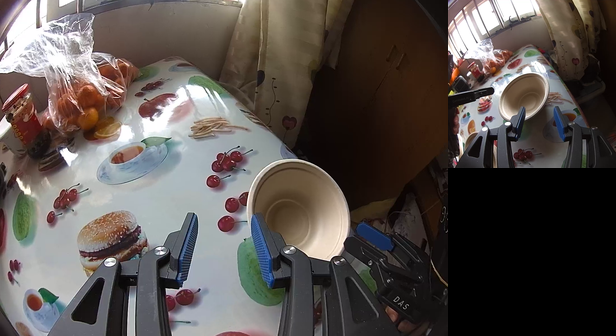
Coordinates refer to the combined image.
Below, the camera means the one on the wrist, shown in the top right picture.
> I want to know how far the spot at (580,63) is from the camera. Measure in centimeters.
About 35.1 cm.
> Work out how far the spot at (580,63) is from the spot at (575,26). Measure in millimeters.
approx 200 mm
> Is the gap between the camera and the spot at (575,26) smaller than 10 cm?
nope
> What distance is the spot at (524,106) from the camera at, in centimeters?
It's roughly 20.4 cm from the lens.
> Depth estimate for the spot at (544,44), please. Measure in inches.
Depth: 24.3 in.
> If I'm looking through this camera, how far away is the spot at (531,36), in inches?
It's 22.3 in away.
